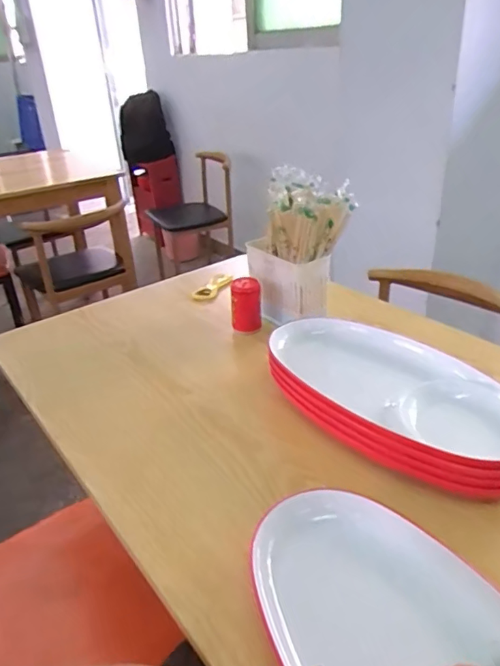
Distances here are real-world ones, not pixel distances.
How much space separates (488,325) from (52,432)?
1210 mm

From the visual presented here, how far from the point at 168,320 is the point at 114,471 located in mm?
360

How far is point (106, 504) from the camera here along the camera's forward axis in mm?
545

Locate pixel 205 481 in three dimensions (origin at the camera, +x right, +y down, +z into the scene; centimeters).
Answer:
(-5.0, 16.8, 58.1)

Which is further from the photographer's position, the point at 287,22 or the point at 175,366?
the point at 287,22

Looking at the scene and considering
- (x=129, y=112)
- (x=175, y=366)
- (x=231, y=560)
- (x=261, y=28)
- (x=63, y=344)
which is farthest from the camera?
(x=129, y=112)

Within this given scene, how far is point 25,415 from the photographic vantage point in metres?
1.72

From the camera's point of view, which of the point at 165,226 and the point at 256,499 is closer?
the point at 256,499

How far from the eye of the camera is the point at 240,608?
17.32 inches

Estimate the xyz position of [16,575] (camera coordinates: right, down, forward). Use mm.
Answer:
(-365, 380, 806)

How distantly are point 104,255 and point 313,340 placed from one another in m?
1.43

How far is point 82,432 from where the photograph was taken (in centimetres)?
65.9

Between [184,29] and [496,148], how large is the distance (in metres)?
1.82

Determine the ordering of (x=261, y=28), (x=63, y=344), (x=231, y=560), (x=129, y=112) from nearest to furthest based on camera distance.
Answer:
(x=231, y=560)
(x=63, y=344)
(x=261, y=28)
(x=129, y=112)

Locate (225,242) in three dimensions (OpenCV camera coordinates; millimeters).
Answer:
(-126, -457, 2605)

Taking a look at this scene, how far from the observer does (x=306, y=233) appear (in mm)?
739

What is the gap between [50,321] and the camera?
0.93 meters

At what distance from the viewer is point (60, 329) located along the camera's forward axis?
2.972 feet

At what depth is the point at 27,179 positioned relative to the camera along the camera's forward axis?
1731mm

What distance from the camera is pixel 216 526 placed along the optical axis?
1.715 ft

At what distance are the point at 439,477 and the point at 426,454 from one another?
0.03m

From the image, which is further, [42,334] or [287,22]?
[287,22]

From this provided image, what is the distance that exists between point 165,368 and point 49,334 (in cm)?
25.3
